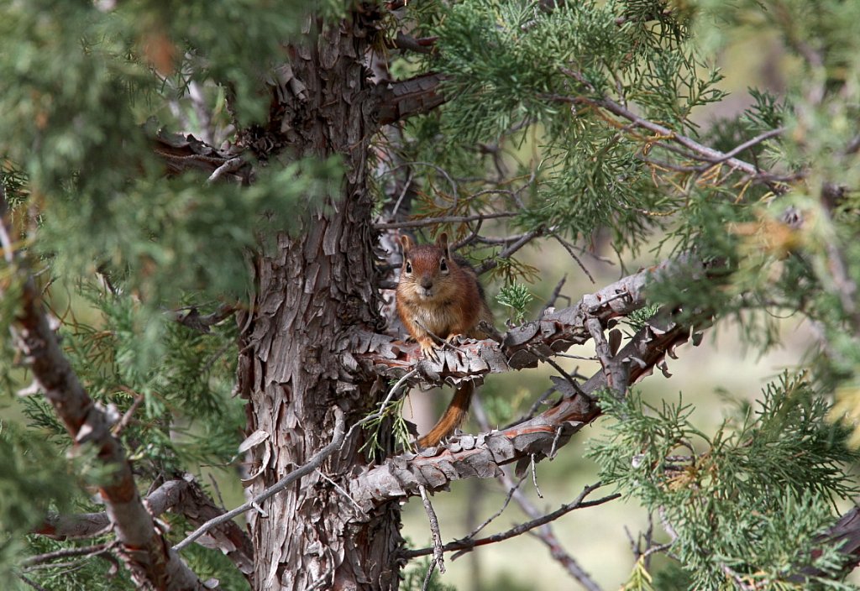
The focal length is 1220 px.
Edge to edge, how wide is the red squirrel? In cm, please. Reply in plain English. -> The real-world width of the red squirrel is close to 9.9 cm.
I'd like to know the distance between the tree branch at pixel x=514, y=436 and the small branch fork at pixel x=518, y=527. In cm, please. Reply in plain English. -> The distance separating the tree branch at pixel x=514, y=436 and the small branch fork at pixel x=518, y=527 is roughly 12.6 cm.
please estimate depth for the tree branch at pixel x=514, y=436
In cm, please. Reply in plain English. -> The tree branch at pixel x=514, y=436 has a depth from the camera of 109.3 cm.
